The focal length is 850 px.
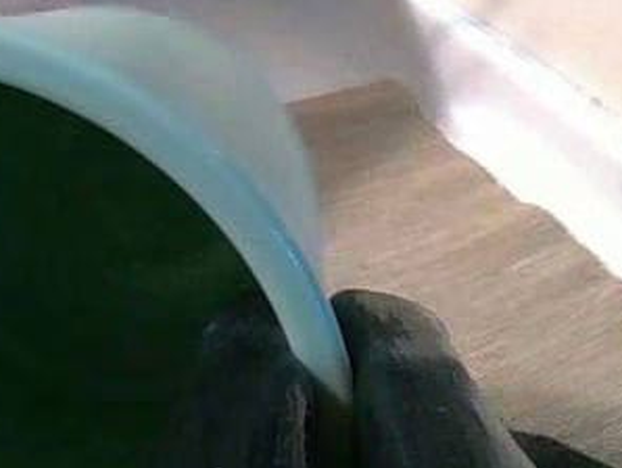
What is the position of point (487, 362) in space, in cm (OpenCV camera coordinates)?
(5.4, 4.0, 26.7)

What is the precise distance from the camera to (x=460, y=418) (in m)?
0.069

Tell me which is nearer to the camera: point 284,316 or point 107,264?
point 284,316

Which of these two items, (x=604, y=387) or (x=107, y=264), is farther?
(x=604, y=387)

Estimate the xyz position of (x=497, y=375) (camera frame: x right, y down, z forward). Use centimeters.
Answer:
(5.7, 4.4, 26.5)

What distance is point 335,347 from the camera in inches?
3.01

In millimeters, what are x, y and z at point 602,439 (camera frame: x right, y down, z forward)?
(85, 61, 255)

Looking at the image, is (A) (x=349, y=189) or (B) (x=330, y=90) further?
(B) (x=330, y=90)

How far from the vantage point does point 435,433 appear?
2.64 inches

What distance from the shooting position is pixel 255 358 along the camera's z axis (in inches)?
2.98

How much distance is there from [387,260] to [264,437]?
0.228 m

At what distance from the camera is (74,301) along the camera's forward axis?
151 millimetres

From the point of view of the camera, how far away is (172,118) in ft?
0.231

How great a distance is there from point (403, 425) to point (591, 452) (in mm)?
202

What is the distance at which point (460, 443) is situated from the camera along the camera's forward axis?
0.066m

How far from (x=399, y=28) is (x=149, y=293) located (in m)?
0.257

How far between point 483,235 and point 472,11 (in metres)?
0.103

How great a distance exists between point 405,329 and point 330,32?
32.0cm

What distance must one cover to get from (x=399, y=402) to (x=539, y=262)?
0.804 ft

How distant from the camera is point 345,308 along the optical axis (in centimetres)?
8.9

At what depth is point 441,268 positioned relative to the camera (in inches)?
11.55

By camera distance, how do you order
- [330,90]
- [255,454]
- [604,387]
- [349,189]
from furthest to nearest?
[330,90]
[349,189]
[604,387]
[255,454]

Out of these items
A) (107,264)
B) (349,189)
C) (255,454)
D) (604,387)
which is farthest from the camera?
(349,189)
